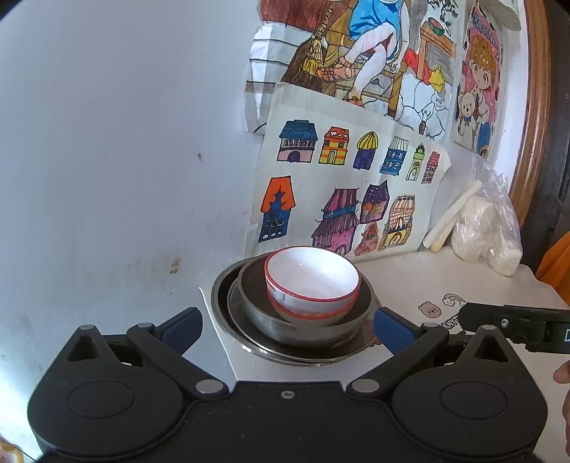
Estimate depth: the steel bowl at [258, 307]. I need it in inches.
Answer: 8.4 in
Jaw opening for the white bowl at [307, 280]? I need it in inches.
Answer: 3.3 in
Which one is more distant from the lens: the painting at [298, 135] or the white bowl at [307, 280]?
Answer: the painting
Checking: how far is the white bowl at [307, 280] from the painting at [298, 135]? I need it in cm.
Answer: 15.6 cm
